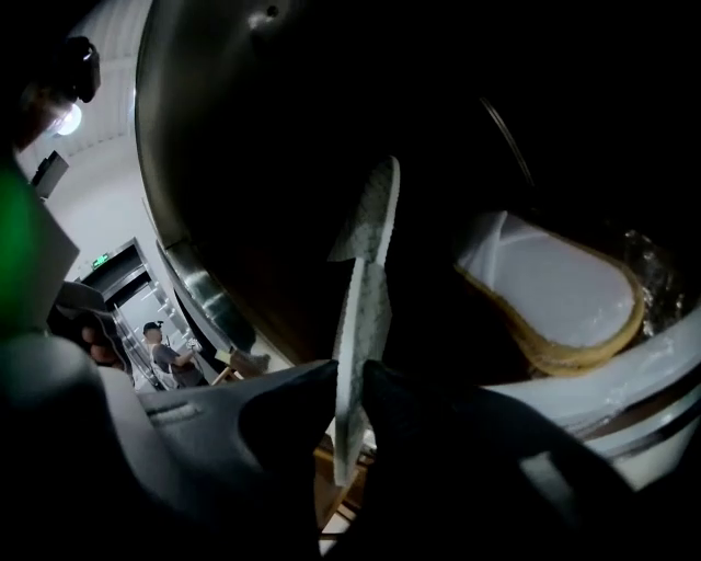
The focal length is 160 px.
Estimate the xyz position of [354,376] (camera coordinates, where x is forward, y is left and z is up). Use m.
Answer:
(0.094, -0.001, -0.059)

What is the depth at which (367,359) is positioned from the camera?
0.327 feet

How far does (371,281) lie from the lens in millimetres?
104

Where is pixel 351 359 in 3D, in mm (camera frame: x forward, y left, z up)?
(93, 1, -47)

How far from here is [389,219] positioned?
0.107 m

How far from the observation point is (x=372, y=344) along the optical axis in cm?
10.3

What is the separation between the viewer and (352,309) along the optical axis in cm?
9.7

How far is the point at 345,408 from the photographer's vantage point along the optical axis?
0.086 meters

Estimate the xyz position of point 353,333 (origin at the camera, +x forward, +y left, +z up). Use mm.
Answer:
(94, 0, -31)

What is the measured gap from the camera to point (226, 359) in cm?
20.2

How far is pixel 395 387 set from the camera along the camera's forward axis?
7.0cm

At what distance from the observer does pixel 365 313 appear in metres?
0.100
